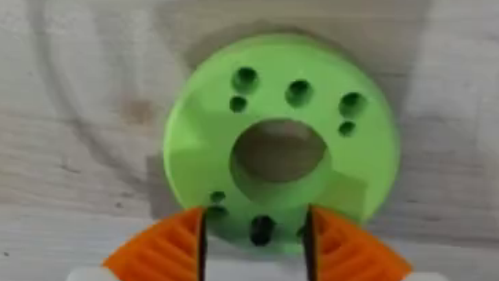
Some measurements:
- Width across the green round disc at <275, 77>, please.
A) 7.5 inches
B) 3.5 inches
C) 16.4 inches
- B
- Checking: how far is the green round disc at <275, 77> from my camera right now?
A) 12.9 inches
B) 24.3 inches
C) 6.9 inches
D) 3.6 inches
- C
